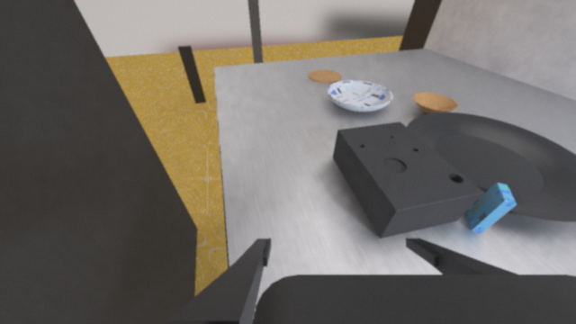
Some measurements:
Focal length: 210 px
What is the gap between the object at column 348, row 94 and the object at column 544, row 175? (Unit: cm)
6.5
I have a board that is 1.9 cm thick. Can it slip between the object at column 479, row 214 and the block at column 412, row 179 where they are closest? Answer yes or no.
No.
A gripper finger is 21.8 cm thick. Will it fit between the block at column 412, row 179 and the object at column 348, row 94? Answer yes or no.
No.
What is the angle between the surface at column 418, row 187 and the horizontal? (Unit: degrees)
0
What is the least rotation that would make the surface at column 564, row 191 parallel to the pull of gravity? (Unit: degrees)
70
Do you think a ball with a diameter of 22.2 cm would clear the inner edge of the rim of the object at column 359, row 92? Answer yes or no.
No.
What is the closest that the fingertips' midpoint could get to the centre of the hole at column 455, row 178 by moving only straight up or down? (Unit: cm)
17.8
